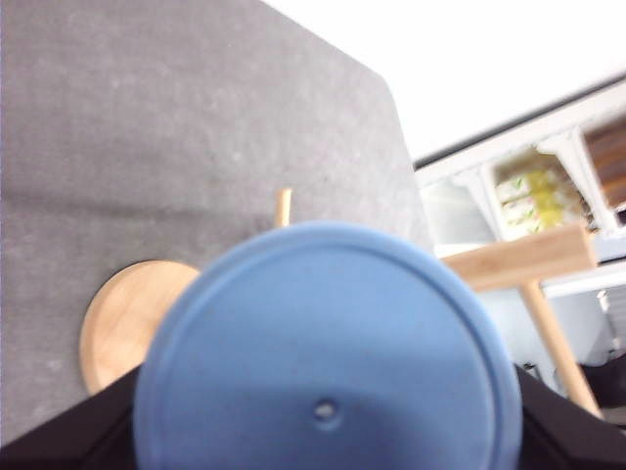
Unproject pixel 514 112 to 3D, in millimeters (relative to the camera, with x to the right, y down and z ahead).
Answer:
(644, -417, 1527)

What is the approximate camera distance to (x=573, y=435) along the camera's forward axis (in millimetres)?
77

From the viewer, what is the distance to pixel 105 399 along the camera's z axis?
0.281ft

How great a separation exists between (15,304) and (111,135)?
18.0 centimetres

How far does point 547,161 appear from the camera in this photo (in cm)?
166.0

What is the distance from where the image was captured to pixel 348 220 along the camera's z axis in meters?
0.727

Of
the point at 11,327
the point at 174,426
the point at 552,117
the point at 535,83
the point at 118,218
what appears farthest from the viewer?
the point at 552,117

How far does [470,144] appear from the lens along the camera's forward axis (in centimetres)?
170.3

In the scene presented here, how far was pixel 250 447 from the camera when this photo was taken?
0.065 meters

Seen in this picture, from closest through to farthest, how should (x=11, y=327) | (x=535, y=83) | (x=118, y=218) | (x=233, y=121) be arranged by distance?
(x=11, y=327)
(x=118, y=218)
(x=233, y=121)
(x=535, y=83)

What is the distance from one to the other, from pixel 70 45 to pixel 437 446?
1.591 ft

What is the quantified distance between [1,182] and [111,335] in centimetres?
14.3

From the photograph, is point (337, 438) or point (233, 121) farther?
point (233, 121)

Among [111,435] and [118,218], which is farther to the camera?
[118,218]

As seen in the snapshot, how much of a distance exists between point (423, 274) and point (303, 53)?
30.73 inches

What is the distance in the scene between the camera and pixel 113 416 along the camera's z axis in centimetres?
8.0

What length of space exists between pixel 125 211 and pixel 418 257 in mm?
400

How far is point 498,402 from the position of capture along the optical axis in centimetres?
6.8

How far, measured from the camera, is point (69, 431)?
0.077 m

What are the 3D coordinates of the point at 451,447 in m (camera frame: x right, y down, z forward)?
(0.019, 0.032, 0.067)

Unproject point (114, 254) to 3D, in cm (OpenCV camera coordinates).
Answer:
(-18.6, 1.8, 39.4)

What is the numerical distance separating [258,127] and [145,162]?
201mm

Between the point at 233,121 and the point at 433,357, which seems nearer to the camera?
the point at 433,357
